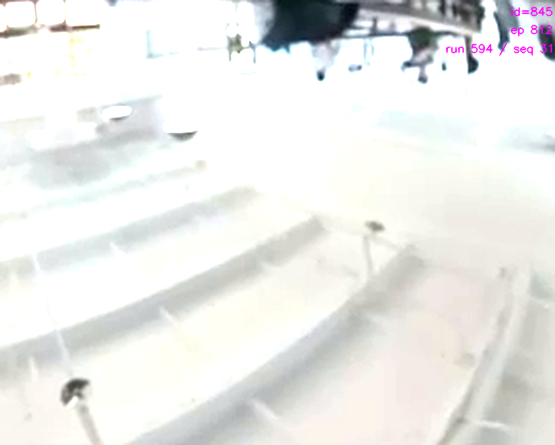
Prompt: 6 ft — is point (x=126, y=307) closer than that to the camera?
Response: Nope.

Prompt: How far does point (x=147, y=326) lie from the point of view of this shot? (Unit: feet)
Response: 11.5

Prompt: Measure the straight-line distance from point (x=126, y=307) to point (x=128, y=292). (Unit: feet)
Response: 1.5

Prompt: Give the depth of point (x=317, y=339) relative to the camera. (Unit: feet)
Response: 10.9

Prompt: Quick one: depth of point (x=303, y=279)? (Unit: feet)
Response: 14.6

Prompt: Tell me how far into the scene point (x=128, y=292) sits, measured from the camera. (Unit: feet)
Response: 12.6

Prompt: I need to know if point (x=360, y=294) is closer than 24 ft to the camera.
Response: Yep.

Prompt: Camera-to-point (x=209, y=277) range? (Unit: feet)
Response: 13.6

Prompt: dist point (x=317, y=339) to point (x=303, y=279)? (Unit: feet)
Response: 3.9

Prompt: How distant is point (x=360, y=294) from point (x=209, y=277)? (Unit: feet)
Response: 5.9

